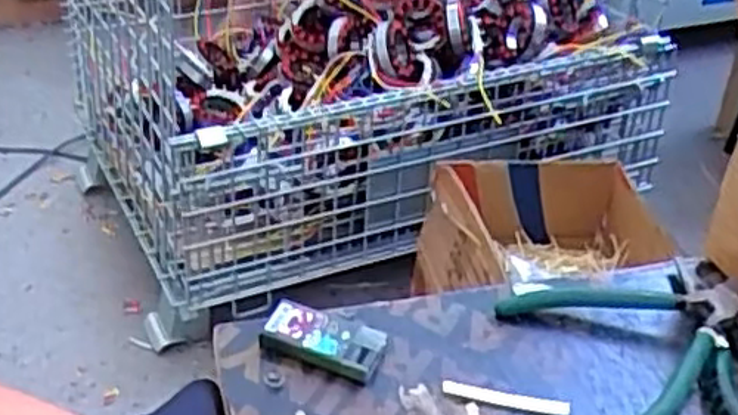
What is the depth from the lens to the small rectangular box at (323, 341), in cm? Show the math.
Edges: (267, 318), (381, 360)
True span across the view ≈ 7.0 cm
Span in pixels = sqrt((381 - 267)^2 + (360 - 318)^2) = 121 px
Focal length ≈ 910 px
Depth = focal length * true span / span in pixels = 910 * 7.0 / 121 = 52.6 cm
